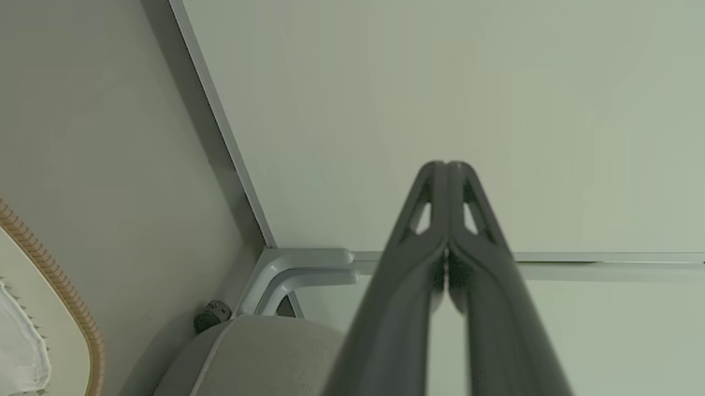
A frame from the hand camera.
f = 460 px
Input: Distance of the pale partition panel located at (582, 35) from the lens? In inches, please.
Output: 21.8
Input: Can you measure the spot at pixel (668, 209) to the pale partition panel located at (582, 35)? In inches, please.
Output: 14.3
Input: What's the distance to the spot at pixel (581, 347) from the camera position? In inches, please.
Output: 38.6
